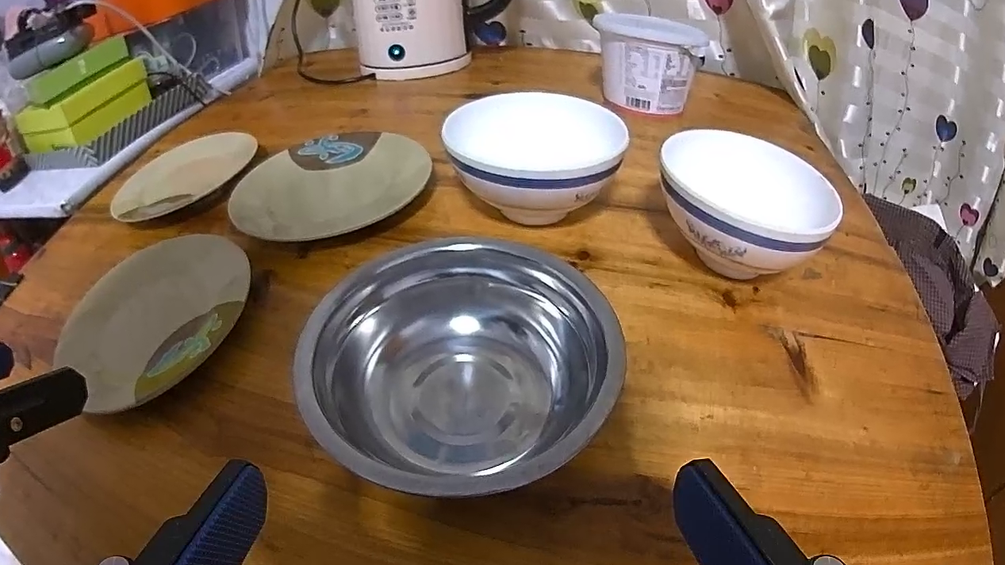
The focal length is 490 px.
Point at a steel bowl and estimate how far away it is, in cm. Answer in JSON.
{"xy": [459, 362], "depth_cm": 22.9}
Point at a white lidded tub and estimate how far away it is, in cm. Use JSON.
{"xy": [649, 61], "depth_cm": 38.5}
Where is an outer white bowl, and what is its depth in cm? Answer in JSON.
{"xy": [748, 200], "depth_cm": 26.6}
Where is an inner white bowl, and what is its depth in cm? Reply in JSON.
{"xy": [534, 153], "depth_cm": 30.7}
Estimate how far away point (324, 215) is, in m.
0.319
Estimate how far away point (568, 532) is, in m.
0.172
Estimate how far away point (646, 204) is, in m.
0.318
